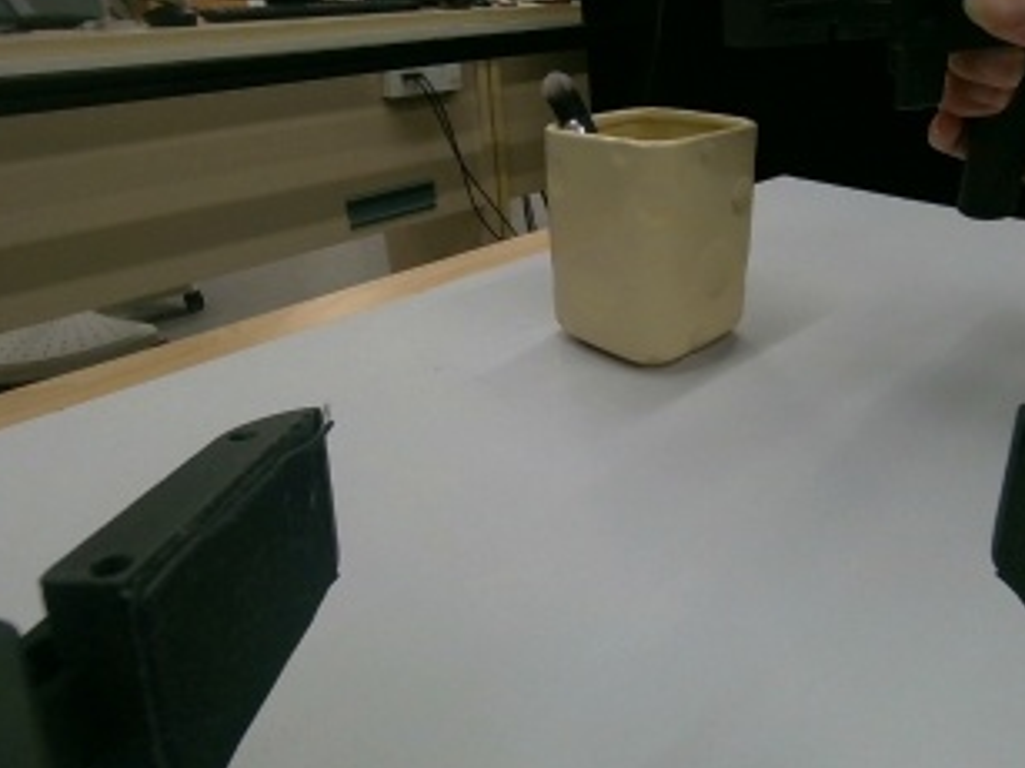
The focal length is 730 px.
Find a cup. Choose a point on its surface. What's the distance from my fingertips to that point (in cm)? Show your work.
Where the fingertips would meet: pixel (647, 442), depth ≈ 11.4 cm
Cup: pixel (649, 181), depth ≈ 30.8 cm
Ahead = object depth - fingertip depth = 30.8 - 11.4 = 19.4 cm
Right of the fingertips ≈ 1.8 cm
Down from the fingertips ≈ -9.8 cm
Straight-line distance = √(ahead² + right² + down²) = √(19.4² + 1.8² + (-9.8)²) = 21.8 cm
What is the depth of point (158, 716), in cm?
6.0
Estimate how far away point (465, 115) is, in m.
1.566
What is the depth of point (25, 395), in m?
0.404
